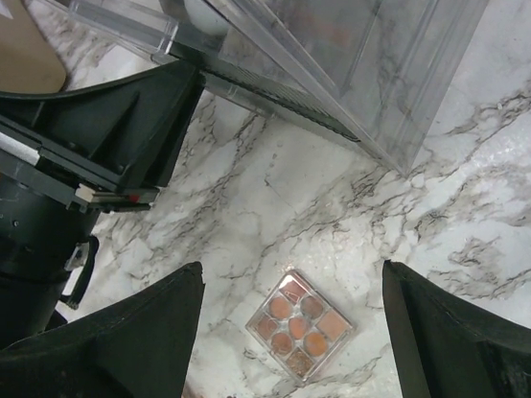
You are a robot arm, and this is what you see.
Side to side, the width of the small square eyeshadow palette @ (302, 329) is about 7.1 centimeters.
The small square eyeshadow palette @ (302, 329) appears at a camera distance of 30.7 centimeters.
